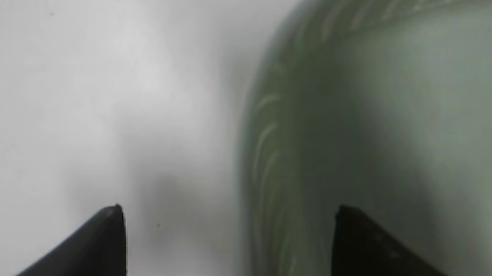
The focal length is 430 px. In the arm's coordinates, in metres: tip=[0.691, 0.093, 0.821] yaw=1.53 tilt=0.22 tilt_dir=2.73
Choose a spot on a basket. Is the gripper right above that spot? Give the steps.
Basket: pixel (377, 105)
Where the gripper would land: (213, 182)
Gap right in the image ≈ 0.063 m
Gap up in the image ≈ 0.035 m
Image right, in the arm's axes = (cos(yaw), sin(yaw)) = (cos(1.53), sin(1.53)) = (0.041, 0.999)
Image up, in the arm's axes = (-sin(yaw), cos(yaw)) = (-0.999, 0.041)
Move = gap right × image right + gap up × image up = 0.063 × (0.041, 0.999) + 0.035 × (-0.999, 0.041) = (-0.032, 0.064) m
Target = tip + move = (0.691, 0.093) + (-0.032, 0.064) = (0.659, 0.157) m
Distance to move = √((-0.032)² + 0.064²) = 0.072 m
Lined up (within 0.02 m)? 0.072 ≥ 0.02, so no
